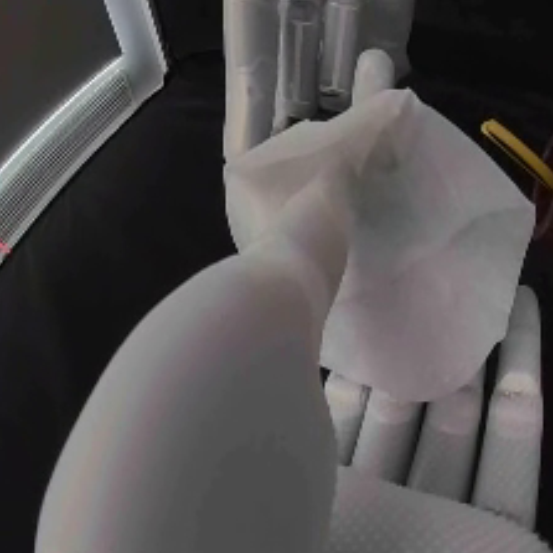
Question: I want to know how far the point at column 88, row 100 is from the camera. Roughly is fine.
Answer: 1.13 meters

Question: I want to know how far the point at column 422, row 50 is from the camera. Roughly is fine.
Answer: 0.83 meters

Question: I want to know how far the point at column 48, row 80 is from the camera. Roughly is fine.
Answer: 0.98 meters

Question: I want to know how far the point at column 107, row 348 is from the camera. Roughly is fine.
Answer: 0.71 meters

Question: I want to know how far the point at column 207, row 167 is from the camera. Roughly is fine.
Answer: 0.96 meters

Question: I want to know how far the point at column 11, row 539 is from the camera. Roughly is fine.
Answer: 0.51 meters

